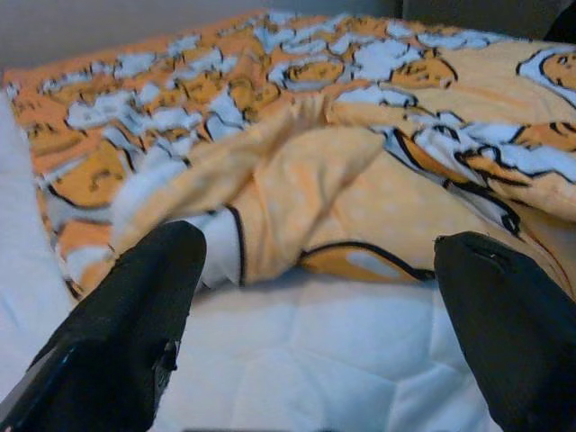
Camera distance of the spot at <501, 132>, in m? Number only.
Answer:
0.428
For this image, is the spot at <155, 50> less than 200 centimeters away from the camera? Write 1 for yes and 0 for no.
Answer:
1
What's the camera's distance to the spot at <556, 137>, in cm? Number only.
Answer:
40.1
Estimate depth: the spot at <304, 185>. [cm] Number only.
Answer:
32.2
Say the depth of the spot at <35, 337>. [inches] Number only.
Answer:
12.4
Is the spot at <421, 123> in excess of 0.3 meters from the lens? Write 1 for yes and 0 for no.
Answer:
1
